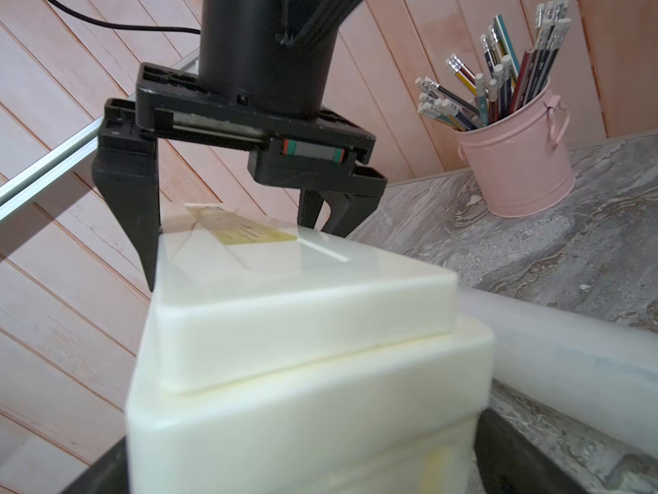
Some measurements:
Across and up/down, how far is the labelled cream dispenser from where the TCP is pointing? 0 mm to the left, 46 mm up.
How far forward must the end effector still travel before its fingertips come level with the pencil cup? Approx. 260 mm.
Say whether the arm needs to shift left or right to align with the pencil cup. Right.
